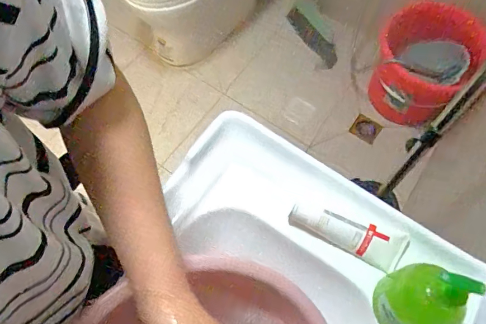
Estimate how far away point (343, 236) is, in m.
0.553
